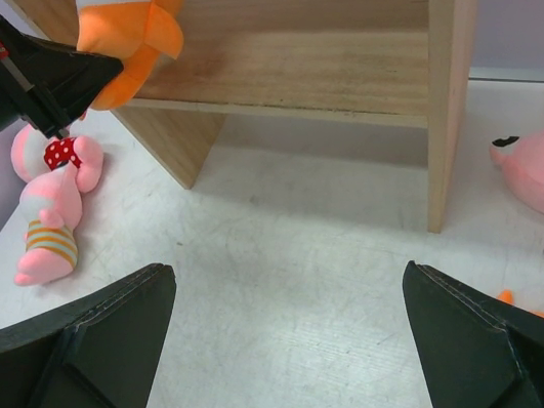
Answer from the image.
1. What is the depth value of the spot at pixel (217, 152)?
0.684 metres
2. Tell me the distance from the viewpoint to the spot at pixel (172, 33).
0.378 metres
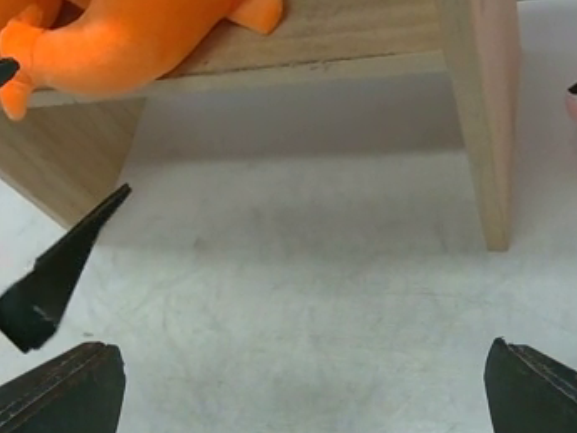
3. What is the depth value of the spot at pixel (529, 206)?
0.503 metres
4. Tell me the distance from the viewpoint to the spot at pixel (62, 198).
0.605 metres
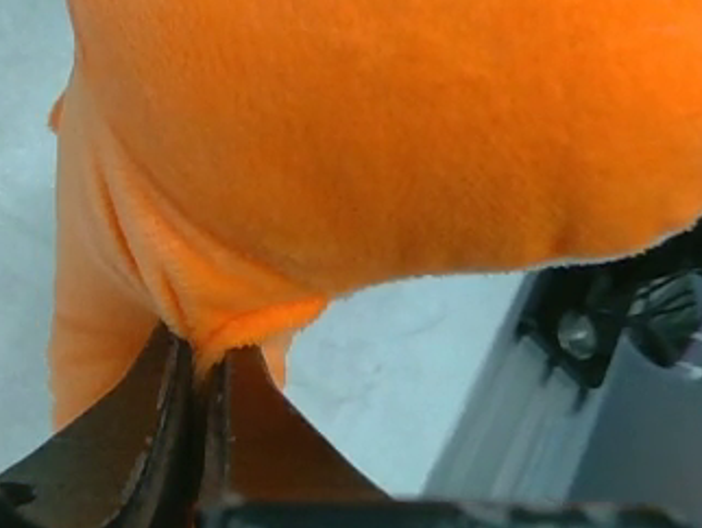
5. What is the depth value of the spot at pixel (485, 256)?
0.109 metres
6. Tell me the distance from the viewpoint to the spot at pixel (674, 245).
0.518 metres
